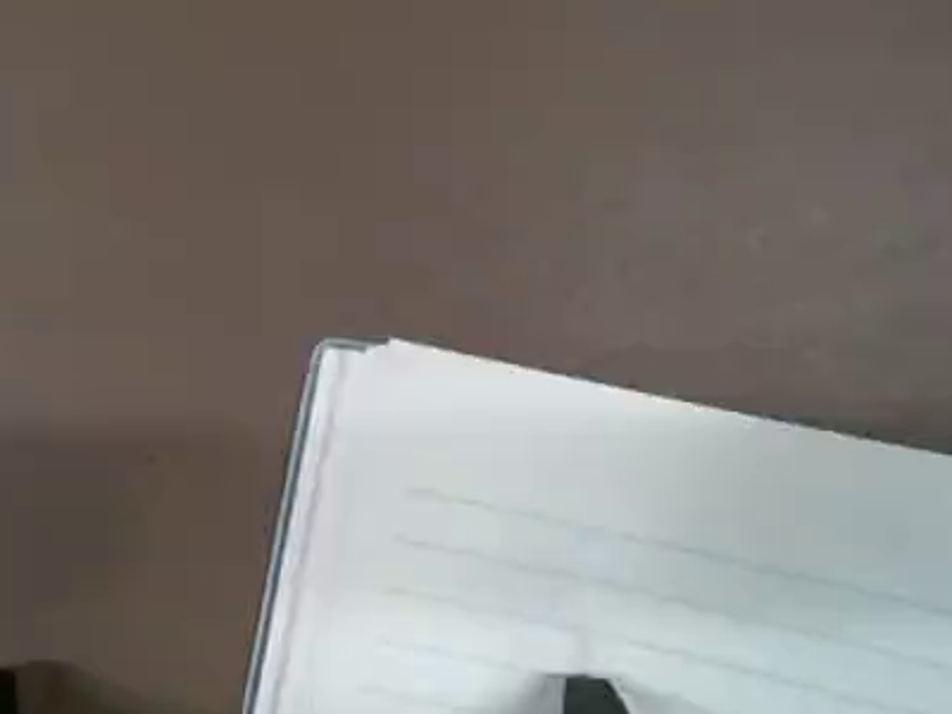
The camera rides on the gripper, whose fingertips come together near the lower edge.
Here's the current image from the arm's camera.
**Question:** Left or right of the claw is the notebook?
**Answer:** right

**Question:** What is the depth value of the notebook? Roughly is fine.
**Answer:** 0.14 meters

